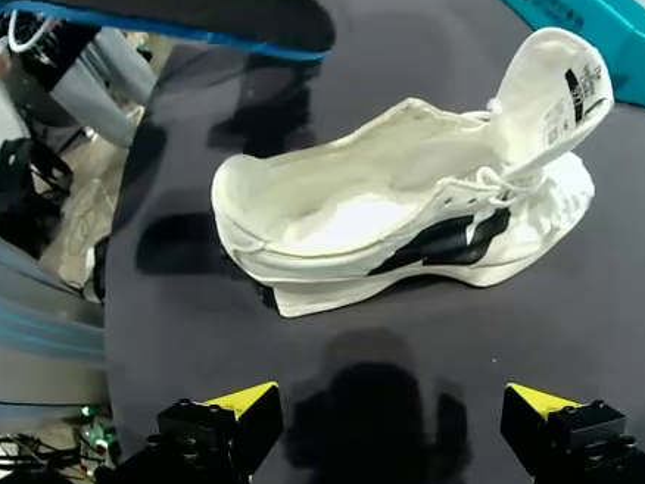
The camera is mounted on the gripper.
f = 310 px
Prompt: the depth at the spot at pixel (296, 312)? (Unit: cm) Use a full sentence.
Response: The picture puts the spot at pixel (296, 312) at a depth of 22.9cm.

Prompt: Can you see whether the spot at pixel (187, 71) or the spot at pixel (524, 272) is farther from the camera? Use a full sentence.
Response: Of the spot at pixel (187, 71) and the spot at pixel (524, 272), the one sitting further away is the spot at pixel (187, 71).

Prompt: Along the viewing direction, how far away is the spot at pixel (304, 369)? (Unit: cm) Use a full sentence.
Response: Seen from the camera, the spot at pixel (304, 369) lies at a depth of 21.9cm.

Prompt: Is the spot at pixel (170, 177) nearer the camera than the spot at pixel (259, 66), or is it the reverse? Use a full sentence.
Response: Between the spot at pixel (170, 177) and the spot at pixel (259, 66), the one that comes first in depth is the spot at pixel (170, 177).

Prompt: Please estimate how far the spot at pixel (304, 369) lies from the spot at pixel (524, 272). (Unit: cm) Use a full sentence.
Response: As the crow flies, the spot at pixel (304, 369) to the spot at pixel (524, 272) is 19.6cm.

